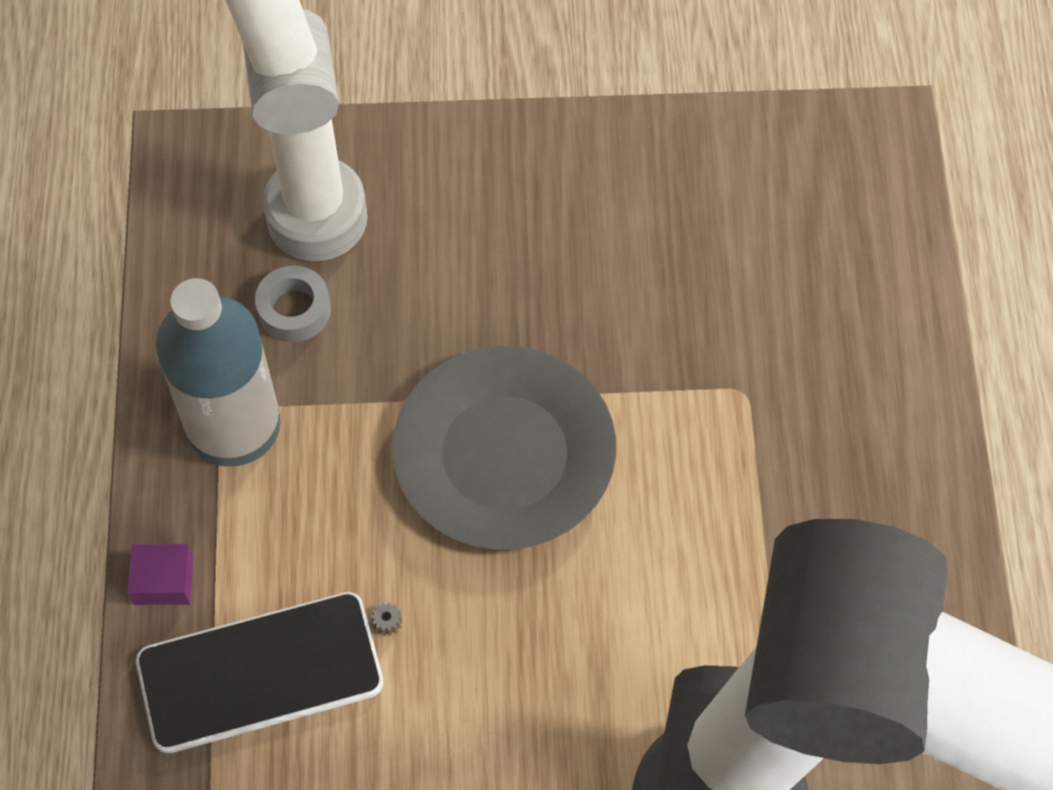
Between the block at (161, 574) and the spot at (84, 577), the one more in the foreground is the block at (161, 574).
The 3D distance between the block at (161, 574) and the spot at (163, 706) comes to 9 cm.
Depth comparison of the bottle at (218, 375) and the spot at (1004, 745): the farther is the bottle at (218, 375).
